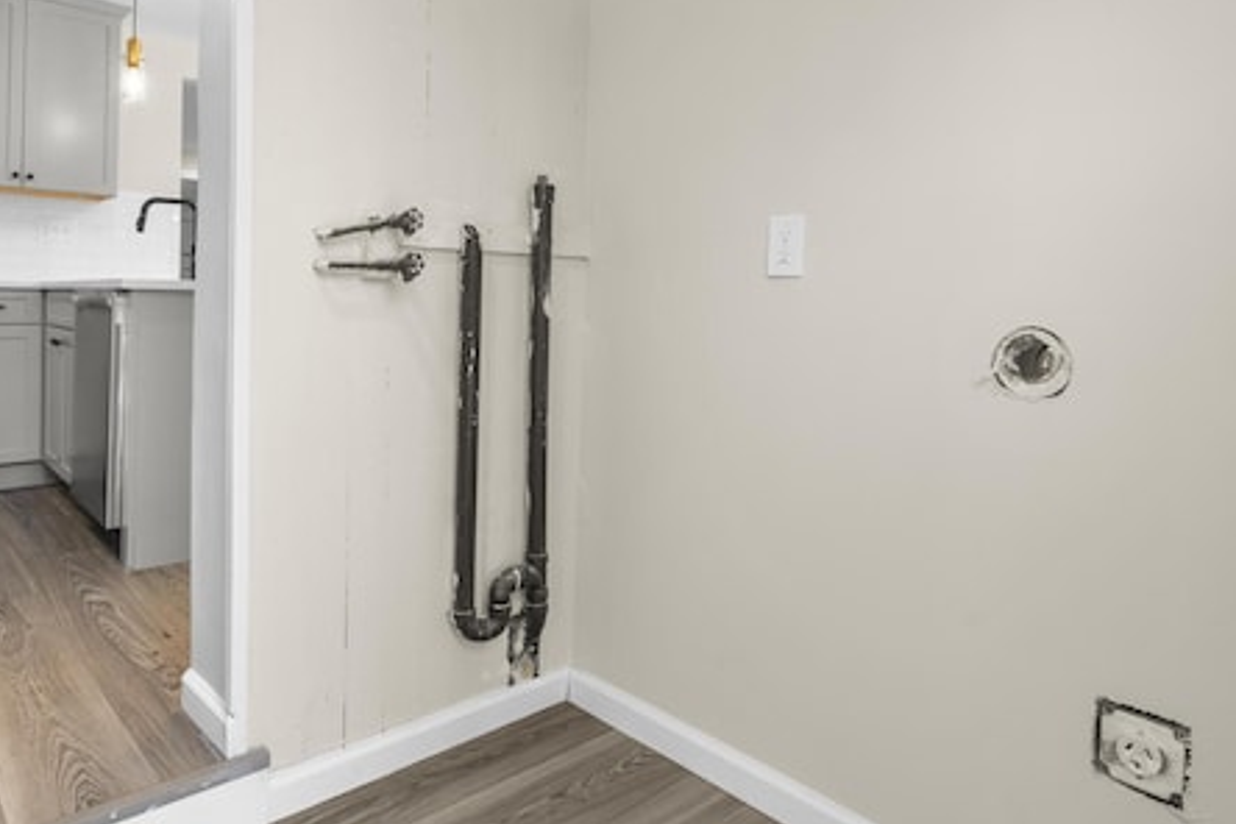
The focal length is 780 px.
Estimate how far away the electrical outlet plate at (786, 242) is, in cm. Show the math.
Edges: (787, 213), (785, 278)
Actual size: about 13.5 cm
Size in pixels = sqrt((787 - 785)^2 + (278 - 213)^2) = 65 px
Depth = focal length * actual size / size in pixels = 780 * 13.5 / 65 = 162.0 cm
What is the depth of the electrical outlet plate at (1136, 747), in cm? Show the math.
Edges: (1092, 736), (1190, 770)
Actual size: about 15.3 cm
Size in pixels = sqrt((1190 - 1092)^2 + (770 - 736)^2) = 104 px
Depth = focal length * actual size / size in pixels = 780 * 15.3 / 104 = 114.8 cm
